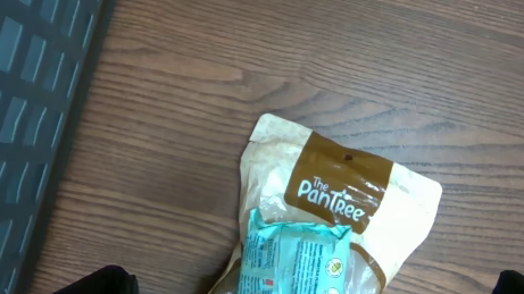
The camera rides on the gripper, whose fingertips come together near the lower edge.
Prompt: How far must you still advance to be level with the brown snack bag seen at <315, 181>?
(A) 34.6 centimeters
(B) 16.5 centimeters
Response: B

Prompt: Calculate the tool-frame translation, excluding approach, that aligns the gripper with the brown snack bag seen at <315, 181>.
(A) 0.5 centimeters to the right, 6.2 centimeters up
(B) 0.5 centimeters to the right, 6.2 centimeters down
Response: B

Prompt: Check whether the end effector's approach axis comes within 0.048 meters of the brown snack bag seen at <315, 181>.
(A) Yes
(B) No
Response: B

